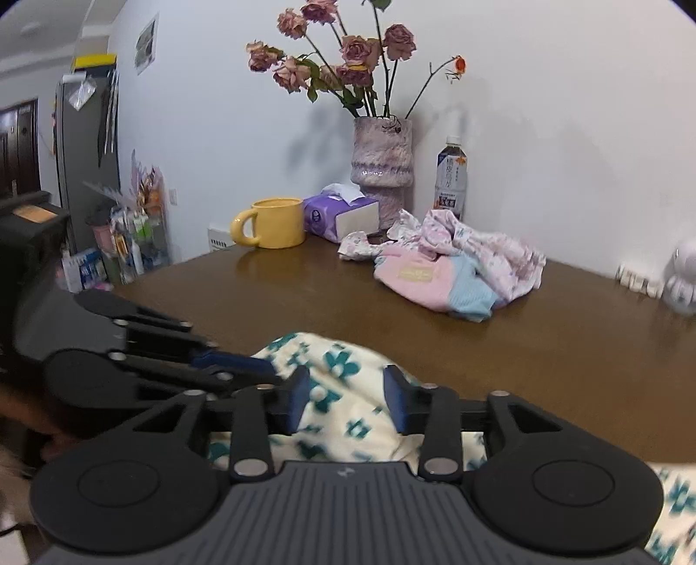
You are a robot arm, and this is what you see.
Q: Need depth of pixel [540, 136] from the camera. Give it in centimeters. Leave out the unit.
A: 49.7
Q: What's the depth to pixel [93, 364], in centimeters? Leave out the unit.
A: 11.5
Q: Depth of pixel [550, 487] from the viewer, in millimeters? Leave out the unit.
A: 44
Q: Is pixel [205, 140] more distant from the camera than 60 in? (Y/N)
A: N
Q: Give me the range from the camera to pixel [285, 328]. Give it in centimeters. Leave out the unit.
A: 32.6
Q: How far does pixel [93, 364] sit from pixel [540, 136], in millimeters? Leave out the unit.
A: 710
